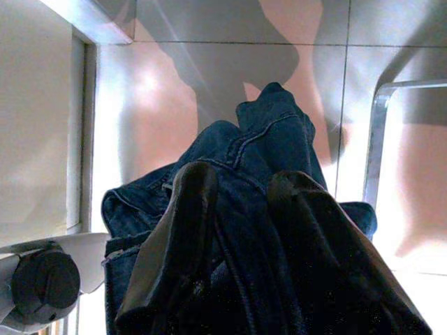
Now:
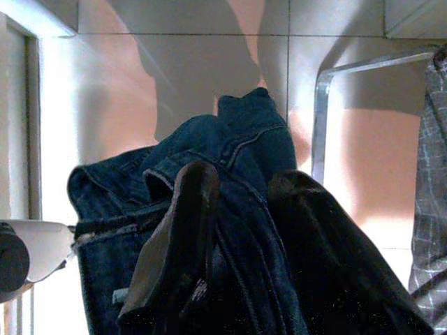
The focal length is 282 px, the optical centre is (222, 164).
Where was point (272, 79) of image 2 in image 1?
[326, 91]
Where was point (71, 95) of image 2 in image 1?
[123, 102]
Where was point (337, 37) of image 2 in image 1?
[401, 47]
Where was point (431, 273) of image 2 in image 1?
out of view
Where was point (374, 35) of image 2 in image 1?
[443, 45]
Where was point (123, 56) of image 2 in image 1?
[175, 64]
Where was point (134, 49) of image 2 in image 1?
[186, 58]
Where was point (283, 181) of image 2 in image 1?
on the gripper
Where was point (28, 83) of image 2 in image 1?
[85, 90]
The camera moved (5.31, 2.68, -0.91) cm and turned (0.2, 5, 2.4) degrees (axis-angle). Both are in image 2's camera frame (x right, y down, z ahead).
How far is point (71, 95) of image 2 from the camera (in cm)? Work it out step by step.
Match in image 1: (123, 102)
Lens distortion: small
Corrected for the turn = (123, 102) rotated by (-0.2, -5, -2.4) degrees = (92, 106)
Disparity in x = 92 - 71 = 21 px
Pixels from centre = 92 - 222 = -130 px
Depth = (focal length · move right - pixels from centre · move ahead) / disparity = (282 · 5.31 - (-130) · (-0.91)) / 21 = (1497.42 - 118.3) / 21 = 1379.12 / 21 = 65.7 cm
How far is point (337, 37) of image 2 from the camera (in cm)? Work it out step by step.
Match in image 1: (401, 47)
Lens distortion: small
Corrected for the turn = (401, 47) rotated by (-0.2, -5, -2.4) degrees = (363, 47)
Disparity in x = 363 - 337 = 26 px
Pixels from centre = 363 - 222 = 141 px
Depth = (focal length · move right - pixels from centre · move ahead) / disparity = (282 · 5.31 - 141 · (-0.91)) / 26 = (1497.42 - (-128.31)) / 26 = 1625.73 / 26 = 62.5 cm
